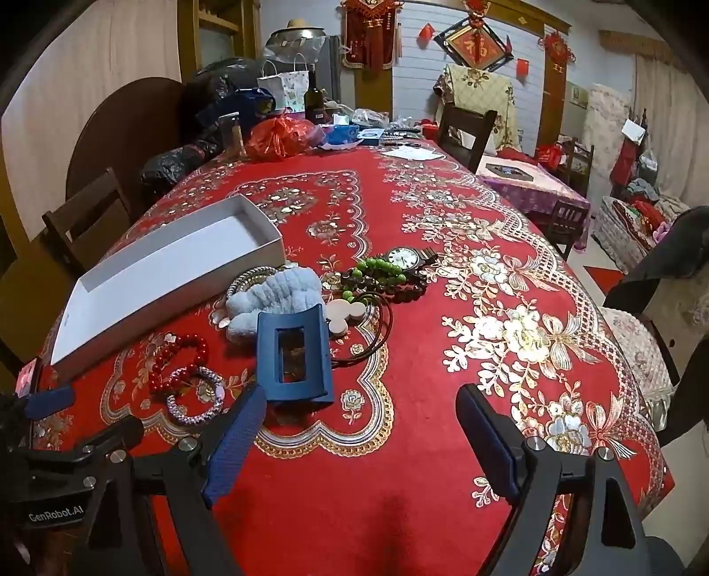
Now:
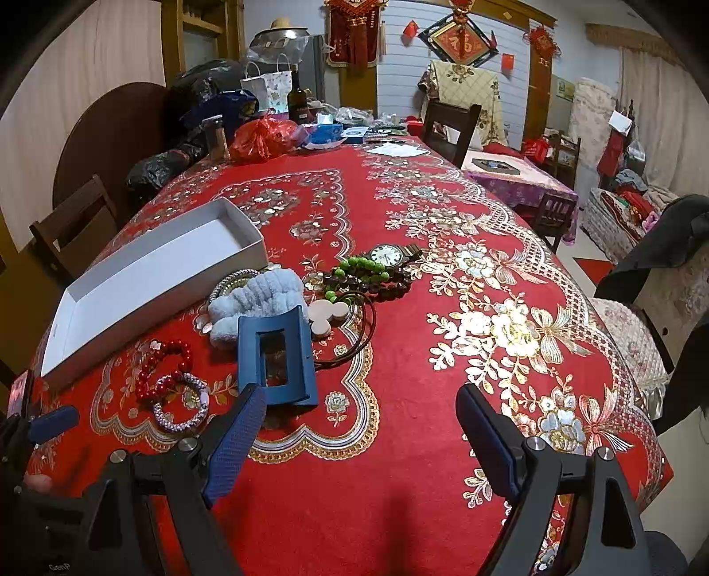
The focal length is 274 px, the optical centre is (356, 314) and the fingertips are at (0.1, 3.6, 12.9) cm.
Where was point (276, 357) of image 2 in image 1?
[293, 354]
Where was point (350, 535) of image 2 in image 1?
[361, 532]
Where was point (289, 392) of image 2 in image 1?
[305, 389]
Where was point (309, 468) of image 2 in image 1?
[323, 464]
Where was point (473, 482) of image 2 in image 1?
[482, 482]
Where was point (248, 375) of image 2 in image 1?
[266, 370]
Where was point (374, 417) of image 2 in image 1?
[389, 416]
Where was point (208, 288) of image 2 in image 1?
[225, 283]
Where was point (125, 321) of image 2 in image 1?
[138, 314]
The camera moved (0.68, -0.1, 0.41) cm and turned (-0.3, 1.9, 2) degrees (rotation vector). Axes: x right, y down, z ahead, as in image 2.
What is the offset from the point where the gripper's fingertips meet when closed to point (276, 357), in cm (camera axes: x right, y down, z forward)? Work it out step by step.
Same point in image 1: (293, 354)
Lens distortion: small
With the camera's turn undone = (293, 354) rotated by (0.3, -1.9, -2) degrees = (285, 355)
Parallax in x = 285 − 276 = 9 px, too small to triangulate
Depth by eye ≈ 20.5 cm
Right of the camera ≈ -6.2 cm
Down from the camera ≈ 3.3 cm
From the fingertips = (right, down, depth) − fingertips = (-6.2, 3.3, 20.5) − (0.1, 3.6, 12.9) = (-6.3, -0.3, 7.6) cm
Between the fingers? no
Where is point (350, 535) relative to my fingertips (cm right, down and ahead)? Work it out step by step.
Same point in image 1: (361, 532)
Lens distortion: too large to triangulate
Depth by eye ≈ 12.0 cm
Right of the camera ≈ -0.4 cm
Down from the camera ≈ 12.7 cm
From the fingertips = (right, down, depth) − fingertips = (-0.4, 12.7, 12.0) − (0.1, 3.6, 12.9) = (-0.5, 9.1, -0.9) cm
Between the fingers? no
